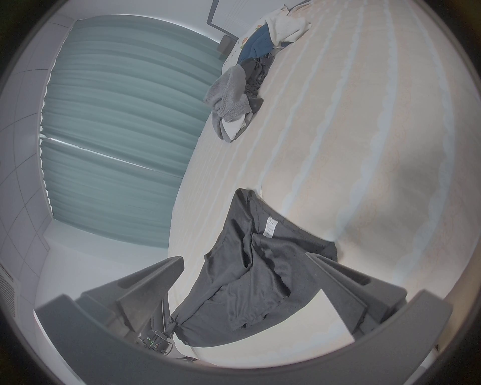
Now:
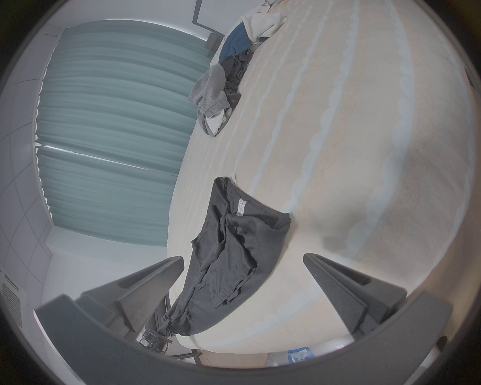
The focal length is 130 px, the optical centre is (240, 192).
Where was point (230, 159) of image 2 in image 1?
[253, 170]
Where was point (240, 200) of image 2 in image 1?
[270, 219]
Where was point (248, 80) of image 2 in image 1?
[271, 85]
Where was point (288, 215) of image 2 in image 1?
[333, 244]
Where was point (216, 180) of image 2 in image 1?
[236, 191]
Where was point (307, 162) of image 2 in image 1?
[356, 188]
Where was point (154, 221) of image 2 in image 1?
[156, 222]
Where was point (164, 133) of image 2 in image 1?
[171, 133]
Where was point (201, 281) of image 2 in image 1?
[213, 298]
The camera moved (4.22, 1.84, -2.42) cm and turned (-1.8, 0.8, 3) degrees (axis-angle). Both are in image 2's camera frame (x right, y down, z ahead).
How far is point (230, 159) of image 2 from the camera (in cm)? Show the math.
In image 1: (253, 170)
Lens distortion: small
Corrected for the turn = (253, 170) rotated by (1.8, -0.8, -3) degrees = (250, 165)
Parallax in x = 250 - 230 = 20 px
Pixels from centre = 250 - 240 = 10 px
Depth = (focal length * move right - pixels from centre * move ahead) / parallax = (130 * 4.22 - 10 * (-2.42)) / 20 = (548.6 - (-24.2)) / 20 = 572.8 / 20 = 28.6 cm
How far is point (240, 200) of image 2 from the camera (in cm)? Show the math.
In image 1: (270, 219)
Lens distortion: small
Corrected for the turn = (270, 219) rotated by (1.8, -0.8, -3) degrees = (269, 213)
Parallax in x = 269 - 240 = 29 px
Pixels from centre = 269 - 240 = 29 px
Depth = (focal length * move right - pixels from centre * move ahead) / parallax = (130 * 4.22 - 29 * (-2.42)) / 29 = (548.6 - (-70.18)) / 29 = 618.78 / 29 = 21.3 cm
